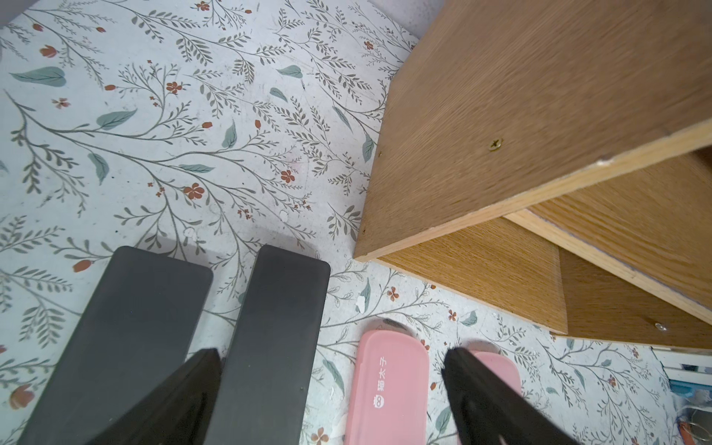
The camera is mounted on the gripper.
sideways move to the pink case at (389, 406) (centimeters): right by 4.6
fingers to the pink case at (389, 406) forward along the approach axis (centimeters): 6.8
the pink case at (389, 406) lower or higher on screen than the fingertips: lower
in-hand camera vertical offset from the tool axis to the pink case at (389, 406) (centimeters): down by 15.6
